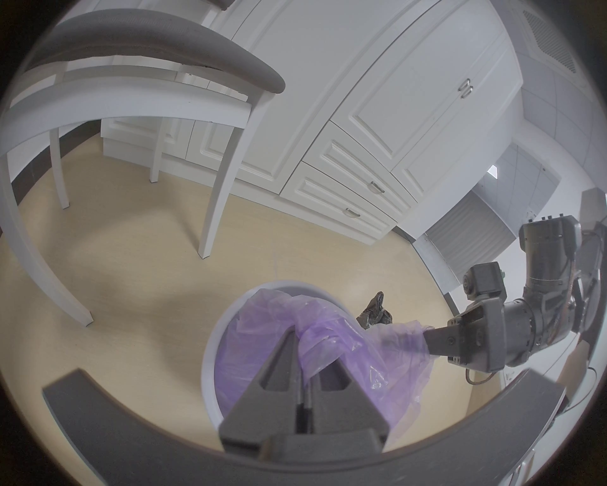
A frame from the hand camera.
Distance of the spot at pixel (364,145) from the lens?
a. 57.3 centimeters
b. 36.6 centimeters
a
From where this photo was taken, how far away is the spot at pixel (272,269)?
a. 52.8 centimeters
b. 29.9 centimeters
a
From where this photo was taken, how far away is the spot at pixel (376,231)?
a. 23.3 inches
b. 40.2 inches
b
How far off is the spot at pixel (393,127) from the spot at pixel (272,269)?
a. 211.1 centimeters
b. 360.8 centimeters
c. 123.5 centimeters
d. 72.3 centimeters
d
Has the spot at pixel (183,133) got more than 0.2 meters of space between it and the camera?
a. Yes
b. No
a
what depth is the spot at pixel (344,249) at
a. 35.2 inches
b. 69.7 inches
a
